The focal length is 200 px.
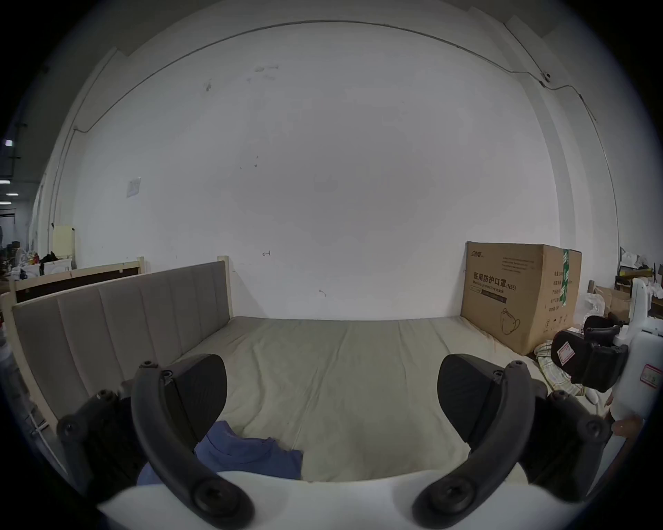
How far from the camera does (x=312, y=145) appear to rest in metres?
1.022

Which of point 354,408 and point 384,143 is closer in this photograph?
point 354,408

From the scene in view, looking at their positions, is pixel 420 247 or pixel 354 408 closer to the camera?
pixel 354 408

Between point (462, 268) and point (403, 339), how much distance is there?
65.4cm

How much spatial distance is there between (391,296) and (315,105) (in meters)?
1.296

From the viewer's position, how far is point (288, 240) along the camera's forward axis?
1093 mm

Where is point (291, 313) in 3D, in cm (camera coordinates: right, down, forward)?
(-24.3, 28.3, 114.0)

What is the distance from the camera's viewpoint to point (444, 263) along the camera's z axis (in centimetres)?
109.8

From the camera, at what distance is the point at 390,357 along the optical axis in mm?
707

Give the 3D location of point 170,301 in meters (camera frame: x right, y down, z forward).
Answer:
(-0.629, 0.138, 0.592)

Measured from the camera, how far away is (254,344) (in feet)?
2.597

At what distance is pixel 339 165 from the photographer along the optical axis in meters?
1.037

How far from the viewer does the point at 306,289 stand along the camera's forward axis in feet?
3.686

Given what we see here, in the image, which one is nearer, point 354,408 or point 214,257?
point 354,408

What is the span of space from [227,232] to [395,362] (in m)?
1.133

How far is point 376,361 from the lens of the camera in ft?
2.253

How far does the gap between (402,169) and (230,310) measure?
1.357 m

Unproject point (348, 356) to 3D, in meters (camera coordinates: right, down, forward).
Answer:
(0.065, 0.361, 0.728)

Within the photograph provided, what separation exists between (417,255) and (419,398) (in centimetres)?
82.1

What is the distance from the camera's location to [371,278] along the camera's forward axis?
3.651ft

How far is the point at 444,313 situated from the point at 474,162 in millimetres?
1073
